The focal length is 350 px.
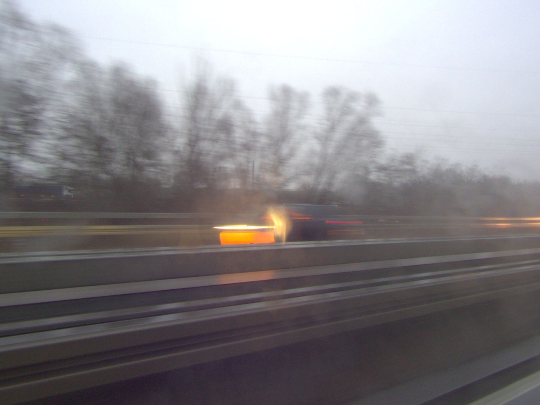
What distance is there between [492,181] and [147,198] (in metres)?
33.1

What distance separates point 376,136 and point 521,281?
108 ft

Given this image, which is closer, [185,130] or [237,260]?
[237,260]

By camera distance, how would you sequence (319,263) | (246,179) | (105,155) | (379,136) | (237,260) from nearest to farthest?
(237,260), (319,263), (105,155), (246,179), (379,136)

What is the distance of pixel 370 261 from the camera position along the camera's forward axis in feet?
12.9

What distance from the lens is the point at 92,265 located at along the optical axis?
36.4 feet

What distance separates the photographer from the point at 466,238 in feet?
15.7

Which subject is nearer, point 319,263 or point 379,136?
point 319,263

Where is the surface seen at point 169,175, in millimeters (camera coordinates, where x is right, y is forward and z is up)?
(-5420, 18538, 1395)

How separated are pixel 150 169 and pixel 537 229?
16.2m

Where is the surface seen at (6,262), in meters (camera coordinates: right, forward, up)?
(-7.70, 9.72, -1.68)

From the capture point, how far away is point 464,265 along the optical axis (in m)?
5.20

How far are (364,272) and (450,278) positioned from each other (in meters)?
1.33

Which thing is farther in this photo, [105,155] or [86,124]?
[105,155]

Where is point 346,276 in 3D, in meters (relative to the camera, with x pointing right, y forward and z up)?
(0.92, 4.35, -0.87)

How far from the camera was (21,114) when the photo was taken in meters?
21.6

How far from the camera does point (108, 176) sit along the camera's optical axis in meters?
17.8

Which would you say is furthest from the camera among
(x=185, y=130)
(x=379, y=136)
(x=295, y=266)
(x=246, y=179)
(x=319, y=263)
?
(x=379, y=136)

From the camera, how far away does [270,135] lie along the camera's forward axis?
33.9m

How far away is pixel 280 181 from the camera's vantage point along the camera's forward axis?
2618cm

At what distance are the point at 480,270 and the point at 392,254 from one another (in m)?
1.72

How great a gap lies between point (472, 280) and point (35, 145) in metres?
24.0

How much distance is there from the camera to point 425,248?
4.23 m
